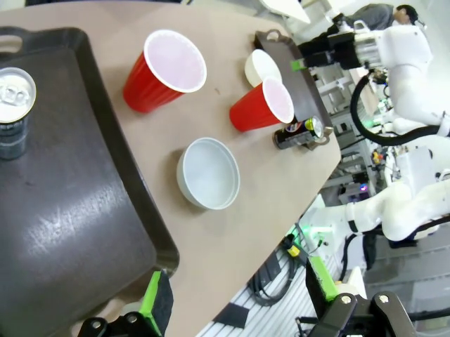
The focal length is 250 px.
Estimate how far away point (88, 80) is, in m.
0.32
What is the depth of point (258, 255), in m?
0.49
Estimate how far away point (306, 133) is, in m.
0.55
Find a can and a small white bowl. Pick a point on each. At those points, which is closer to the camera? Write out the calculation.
Can: pixel (302, 133), depth: about 55.0 cm
Small white bowl: pixel (208, 178), depth: about 43.4 cm
Depths: 43.4 < 55.0
Answer: small white bowl
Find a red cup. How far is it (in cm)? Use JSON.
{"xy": [169, 69], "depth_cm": 34.7}
